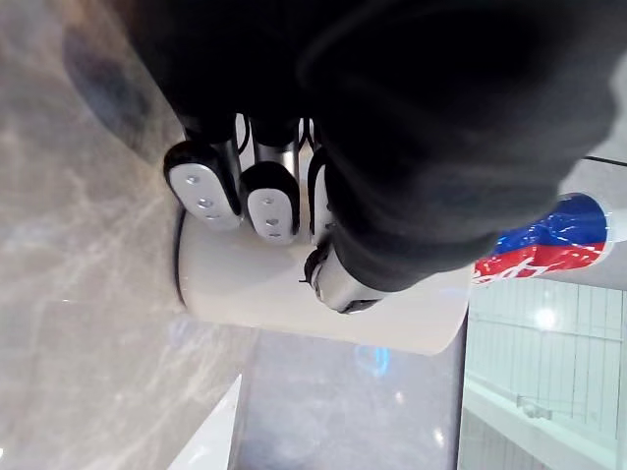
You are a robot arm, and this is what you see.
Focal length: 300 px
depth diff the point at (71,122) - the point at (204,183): -0.8 inches.
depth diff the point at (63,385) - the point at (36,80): 0.9 inches.
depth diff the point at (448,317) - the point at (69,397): 2.2 inches.
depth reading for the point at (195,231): 5.4 inches.
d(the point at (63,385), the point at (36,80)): 3.2 inches.
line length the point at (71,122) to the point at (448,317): 6.3 inches.
